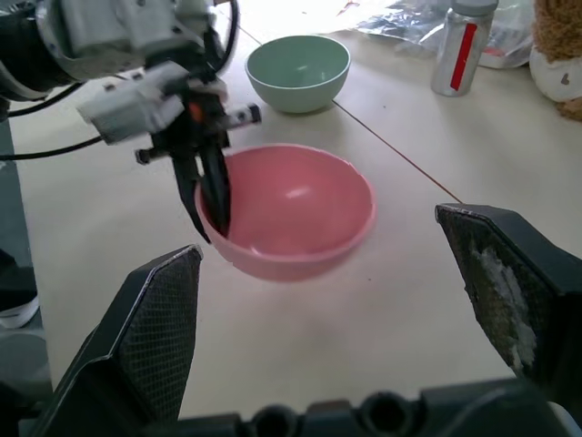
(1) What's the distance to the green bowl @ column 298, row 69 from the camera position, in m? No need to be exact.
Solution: 0.50 meters
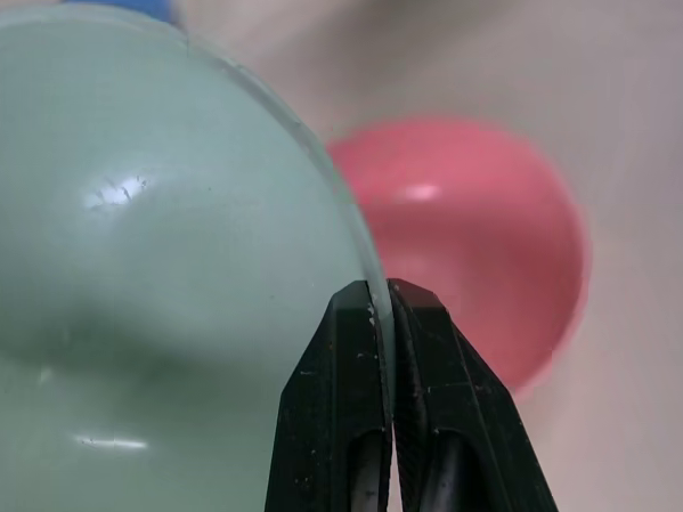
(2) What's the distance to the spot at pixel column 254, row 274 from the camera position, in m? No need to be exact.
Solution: 0.12 meters
